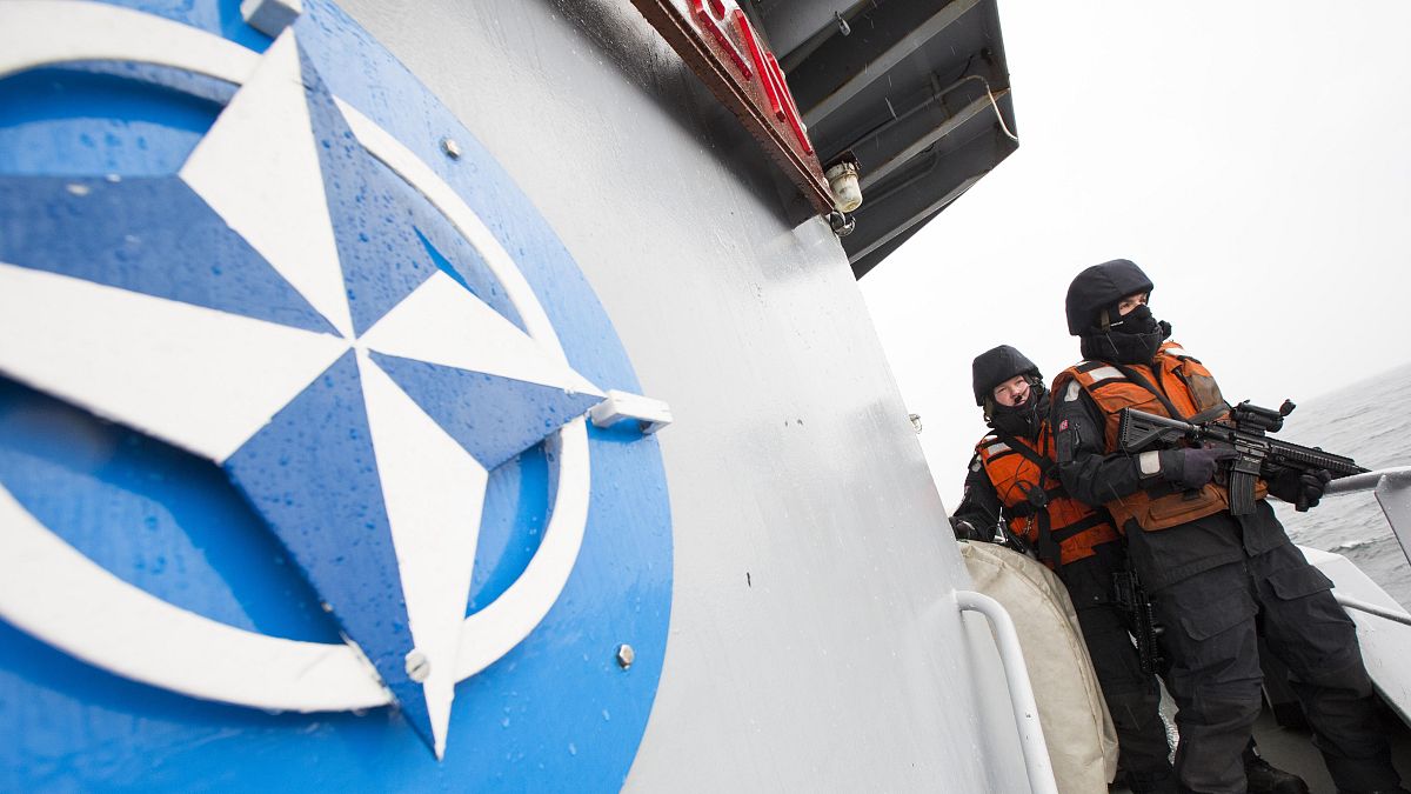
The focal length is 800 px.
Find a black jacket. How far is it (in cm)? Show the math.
Pixel: (1127, 479)
Edges: (1050, 420), (1234, 561)
Size in pixels = √((1234 − 1050)² + (561 − 420)²) = 232 px
Actual size ≈ 69.6 cm
Depth = focal length × actual size ÷ size in pixels = 800 × 69.6 ÷ 232 = 240.0 cm
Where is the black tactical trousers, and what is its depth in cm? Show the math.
Pixel: (1119, 672)
Edges: (1085, 559), (1156, 787)
Size in pixels = √((1156 − 1085)² + (787 − 559)²) = 239 px
Actual size ≈ 82.5 cm
Depth = focal length × actual size ÷ size in pixels = 800 × 82.5 ÷ 239 = 276.2 cm
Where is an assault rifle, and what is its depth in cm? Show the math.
Pixel: (1242, 442)
Edges: (1121, 426), (1363, 471)
Size in pixels = √((1363 − 1121)² + (471 − 426)²) = 246 px
Actual size ≈ 76.4 cm
Depth = focal length × actual size ÷ size in pixels = 800 × 76.4 ÷ 246 = 248.5 cm
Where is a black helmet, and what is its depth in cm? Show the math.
Pixel: (1101, 292)
Edges: (1068, 315), (1136, 266)
Size in pixels = √((1136 − 1068)² + (315 − 266)²) = 84 px
Actual size ≈ 27.2 cm
Depth = focal length × actual size ÷ size in pixels = 800 × 27.2 ÷ 84 = 259.0 cm
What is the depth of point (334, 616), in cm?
76.5
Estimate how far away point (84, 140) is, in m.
0.76
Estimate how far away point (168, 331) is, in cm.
74.1
